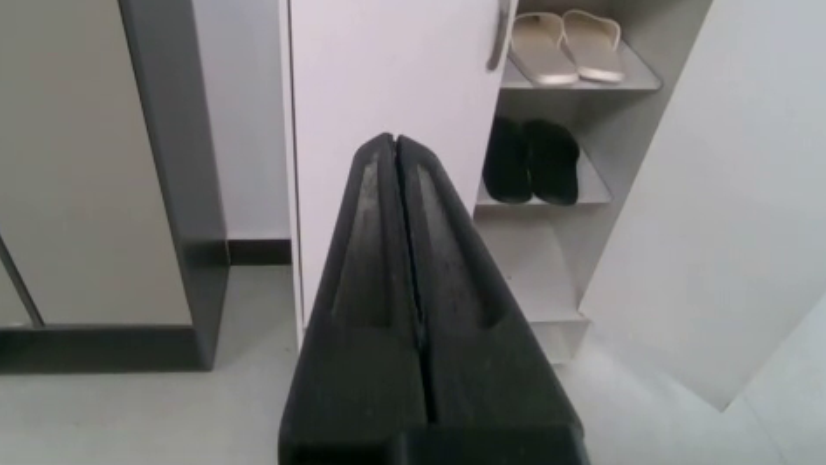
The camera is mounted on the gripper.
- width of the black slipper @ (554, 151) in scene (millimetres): 71
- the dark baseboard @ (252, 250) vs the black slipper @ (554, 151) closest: black slipper
